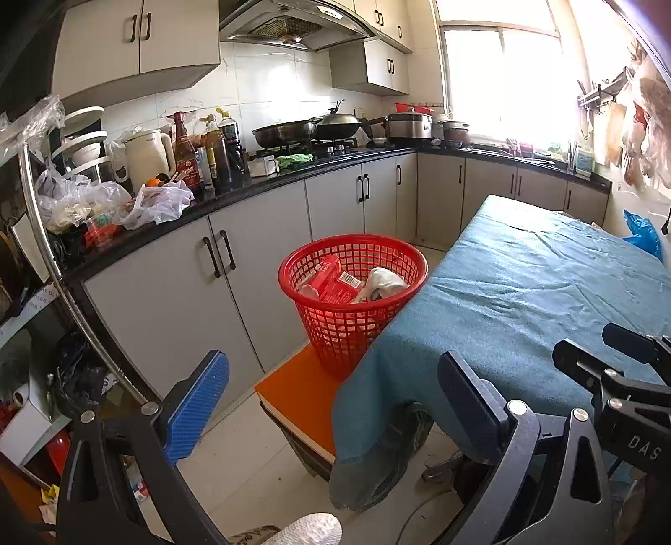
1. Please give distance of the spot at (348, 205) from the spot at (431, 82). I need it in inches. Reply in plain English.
Straight-line distance, the spot at (348, 205) to the spot at (431, 82): 66.8 inches.
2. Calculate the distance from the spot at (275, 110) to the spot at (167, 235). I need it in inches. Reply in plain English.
Going straight from the spot at (275, 110) to the spot at (167, 235) covers 44.1 inches.
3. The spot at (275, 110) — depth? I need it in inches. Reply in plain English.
The spot at (275, 110) sits 49.2 inches from the camera.
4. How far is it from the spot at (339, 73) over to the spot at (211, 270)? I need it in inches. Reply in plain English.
The distance separating the spot at (339, 73) and the spot at (211, 270) is roughly 66.0 inches.
